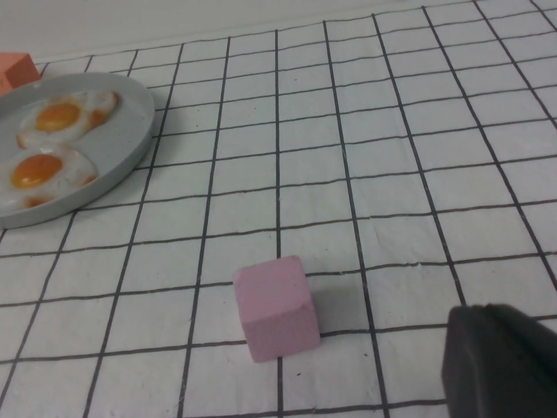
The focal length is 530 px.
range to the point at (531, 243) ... 29.5cm
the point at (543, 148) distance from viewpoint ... 35.0cm
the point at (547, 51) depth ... 43.4cm
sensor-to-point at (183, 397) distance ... 25.7cm
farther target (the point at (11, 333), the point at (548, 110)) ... The point at (548, 110)
